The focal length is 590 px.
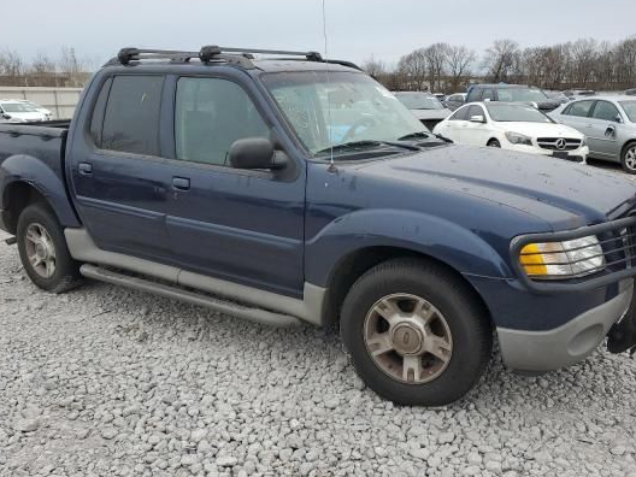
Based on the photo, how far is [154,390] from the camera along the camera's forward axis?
11.2ft

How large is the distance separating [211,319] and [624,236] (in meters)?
2.81

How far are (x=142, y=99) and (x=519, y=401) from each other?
3070 mm

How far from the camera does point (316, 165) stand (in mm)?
3225

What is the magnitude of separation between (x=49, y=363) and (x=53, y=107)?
41157mm

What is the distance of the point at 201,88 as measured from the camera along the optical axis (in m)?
3.75

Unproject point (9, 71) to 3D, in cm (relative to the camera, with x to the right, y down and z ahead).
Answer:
(-2810, -1519, 5406)

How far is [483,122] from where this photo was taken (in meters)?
11.1

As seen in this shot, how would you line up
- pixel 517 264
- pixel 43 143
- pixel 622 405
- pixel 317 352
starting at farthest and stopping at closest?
1. pixel 43 143
2. pixel 317 352
3. pixel 622 405
4. pixel 517 264

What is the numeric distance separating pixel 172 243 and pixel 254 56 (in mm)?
1412

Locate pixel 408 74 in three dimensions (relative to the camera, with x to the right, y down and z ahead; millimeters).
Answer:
(8895, -16059, 56855)

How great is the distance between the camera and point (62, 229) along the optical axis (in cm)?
466

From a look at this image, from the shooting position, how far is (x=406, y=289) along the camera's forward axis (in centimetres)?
294

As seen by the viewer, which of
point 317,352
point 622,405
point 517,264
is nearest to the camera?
point 517,264

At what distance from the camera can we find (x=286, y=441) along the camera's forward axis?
2924mm

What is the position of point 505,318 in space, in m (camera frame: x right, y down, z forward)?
(0.87, 0.37, 2.71)

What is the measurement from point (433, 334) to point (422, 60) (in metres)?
61.4

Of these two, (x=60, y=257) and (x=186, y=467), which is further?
(x=60, y=257)

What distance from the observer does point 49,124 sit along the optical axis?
5.36 m

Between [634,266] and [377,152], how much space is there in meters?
1.52

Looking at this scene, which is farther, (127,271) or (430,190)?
(127,271)

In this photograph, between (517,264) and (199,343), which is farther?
(199,343)

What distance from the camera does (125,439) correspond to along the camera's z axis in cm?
298
